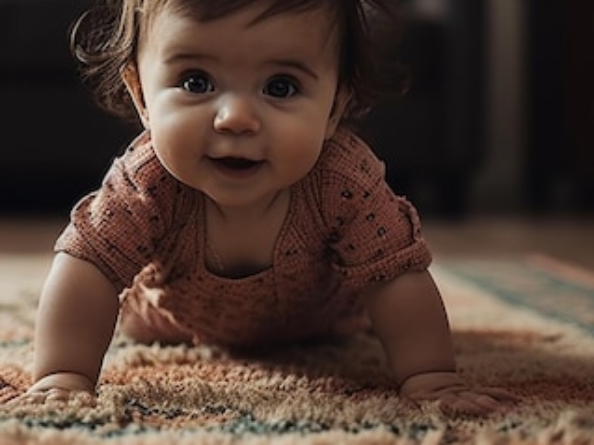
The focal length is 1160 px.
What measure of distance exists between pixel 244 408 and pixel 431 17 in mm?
1793

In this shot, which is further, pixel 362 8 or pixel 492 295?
pixel 492 295

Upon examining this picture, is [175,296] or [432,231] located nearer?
[175,296]

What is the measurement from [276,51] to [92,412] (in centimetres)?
25

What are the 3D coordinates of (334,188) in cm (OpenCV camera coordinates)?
(3, -2, 82)

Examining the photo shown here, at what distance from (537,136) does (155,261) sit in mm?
2217

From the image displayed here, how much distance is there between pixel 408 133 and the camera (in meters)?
2.34

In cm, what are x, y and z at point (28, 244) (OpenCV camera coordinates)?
(-43, 4, 185)

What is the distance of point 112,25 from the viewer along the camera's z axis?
2.78ft

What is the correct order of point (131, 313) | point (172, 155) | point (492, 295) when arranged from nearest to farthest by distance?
point (172, 155) < point (131, 313) < point (492, 295)

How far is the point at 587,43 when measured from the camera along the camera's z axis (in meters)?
2.74

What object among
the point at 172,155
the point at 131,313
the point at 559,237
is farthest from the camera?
the point at 559,237

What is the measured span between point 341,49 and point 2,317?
47cm

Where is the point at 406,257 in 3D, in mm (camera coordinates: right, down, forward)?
(76, 24, 810)

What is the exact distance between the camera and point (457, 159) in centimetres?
236

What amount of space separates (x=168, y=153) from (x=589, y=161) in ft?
7.00

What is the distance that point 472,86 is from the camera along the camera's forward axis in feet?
7.72

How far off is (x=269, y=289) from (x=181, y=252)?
0.07m

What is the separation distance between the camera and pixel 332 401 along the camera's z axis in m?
0.72

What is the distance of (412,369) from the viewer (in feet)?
2.56

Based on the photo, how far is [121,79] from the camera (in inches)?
32.5

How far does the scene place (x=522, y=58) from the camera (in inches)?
130
